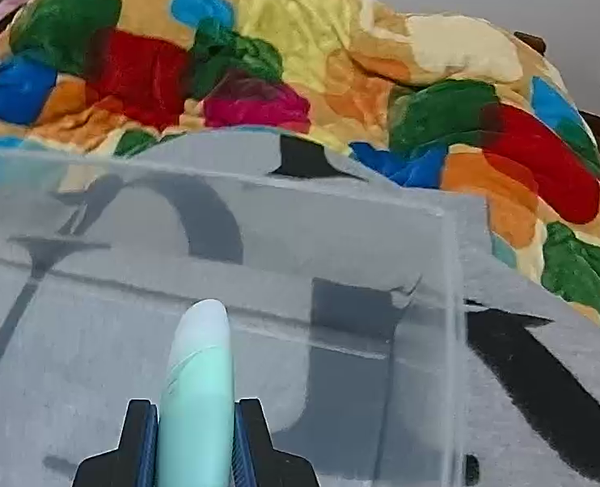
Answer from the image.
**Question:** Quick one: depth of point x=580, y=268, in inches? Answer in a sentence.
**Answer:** Point x=580, y=268 appears at a camera distance of 17.8 inches.

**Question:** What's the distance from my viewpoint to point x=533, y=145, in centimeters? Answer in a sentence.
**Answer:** In this image, the depth of point x=533, y=145 is roughly 52.6 centimeters.

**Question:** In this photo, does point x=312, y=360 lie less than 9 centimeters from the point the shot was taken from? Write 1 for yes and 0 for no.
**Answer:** 0

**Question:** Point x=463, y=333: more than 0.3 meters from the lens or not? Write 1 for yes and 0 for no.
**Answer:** 0

